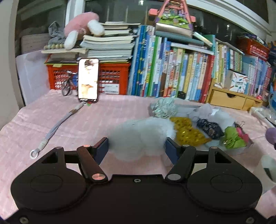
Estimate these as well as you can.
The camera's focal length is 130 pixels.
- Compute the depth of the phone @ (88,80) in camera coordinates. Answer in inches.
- Roughly 16.7 in
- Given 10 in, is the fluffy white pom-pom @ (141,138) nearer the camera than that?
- Yes
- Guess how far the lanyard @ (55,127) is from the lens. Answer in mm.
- Roughly 287 mm
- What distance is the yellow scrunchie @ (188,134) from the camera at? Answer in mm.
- Roughly 277 mm
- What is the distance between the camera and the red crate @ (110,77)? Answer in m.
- Roughly 0.479 m
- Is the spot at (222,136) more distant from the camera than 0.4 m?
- No
